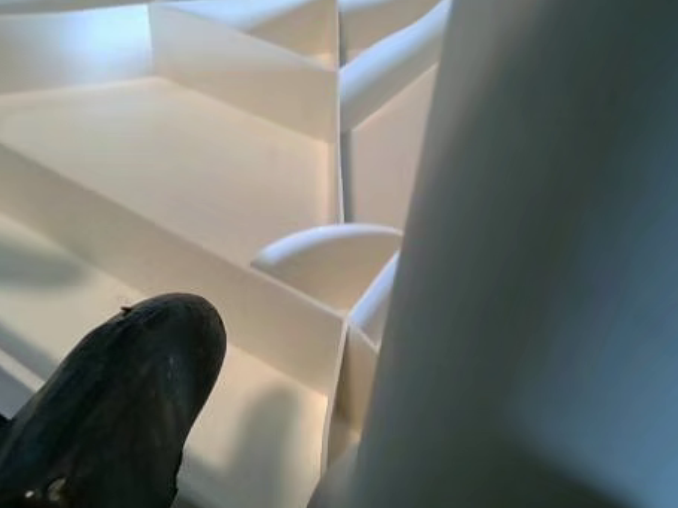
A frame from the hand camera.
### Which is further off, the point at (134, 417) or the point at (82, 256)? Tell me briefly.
My answer is the point at (82, 256).

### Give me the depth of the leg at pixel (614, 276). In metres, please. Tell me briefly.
About 0.051 metres.

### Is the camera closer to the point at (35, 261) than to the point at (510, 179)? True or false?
False

